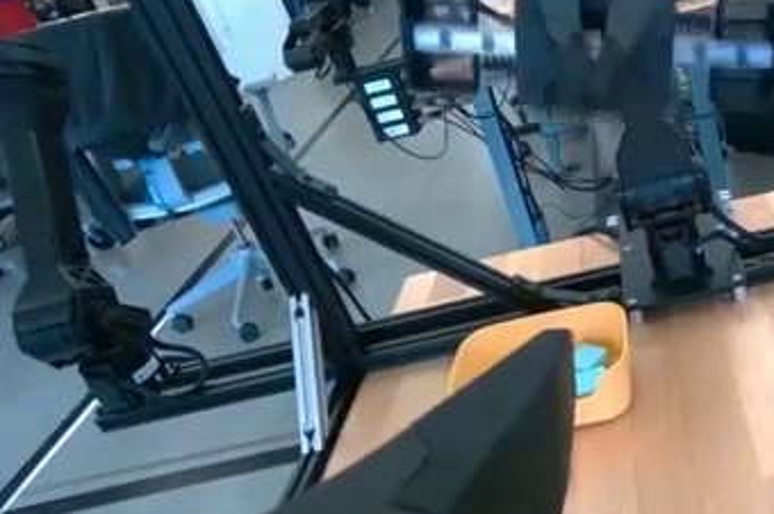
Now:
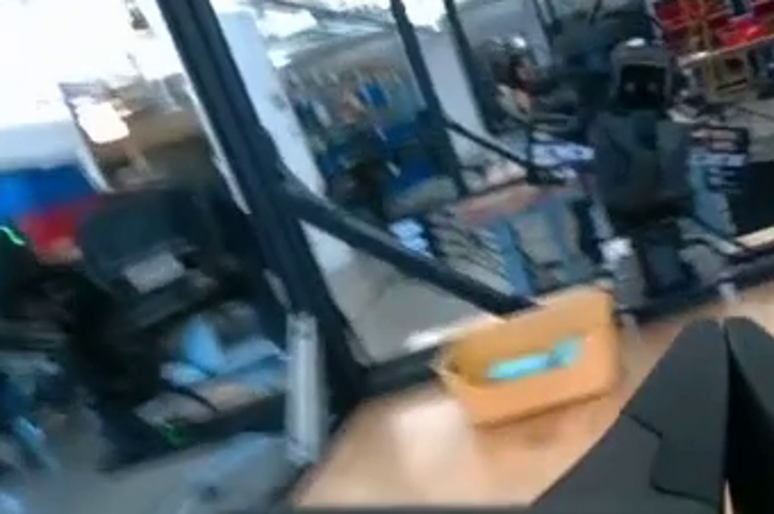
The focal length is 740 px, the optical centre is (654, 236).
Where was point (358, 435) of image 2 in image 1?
[364, 419]
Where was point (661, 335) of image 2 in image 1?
[671, 339]
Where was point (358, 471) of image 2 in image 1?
hidden
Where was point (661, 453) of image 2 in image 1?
on the gripper
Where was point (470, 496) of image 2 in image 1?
out of view
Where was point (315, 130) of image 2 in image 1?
out of view
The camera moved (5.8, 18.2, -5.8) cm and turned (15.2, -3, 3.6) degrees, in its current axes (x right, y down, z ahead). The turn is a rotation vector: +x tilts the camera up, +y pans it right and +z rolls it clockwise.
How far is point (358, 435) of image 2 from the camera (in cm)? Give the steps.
Match in image 1: (364, 419)
Lens distortion: small
With the camera's turn undone = (364, 419) rotated by (-15.2, 3, -3.6) degrees = (398, 661)
Parallax in y = 661 − 435 = 226 px
Pixels from centre = 661 − 236 = 425 px
Depth = (focal length × move down − pixels from centre × move ahead) / parallax = (740 × 18.2 − 425 × (-5.8)) / 226 = (13468 − (-2465)) / 226 = 15933 / 226 = 70.5 cm
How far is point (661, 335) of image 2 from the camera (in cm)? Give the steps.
Match in image 1: (671, 339)
Lens distortion: small
With the camera's turn undone = (671, 339) rotated by (-15.2, 3, -3.6) degrees = (726, 550)
Parallax in y = 550 − 335 = 215 px
Pixels from centre = 550 − 236 = 314 px
Depth = (focal length × move down − pixels from centre × move ahead) / parallax = (740 × 18.2 − 314 × (-5.8)) / 215 = (13468 − (-1821.2)) / 215 = 15289.2 / 215 = 71.1 cm
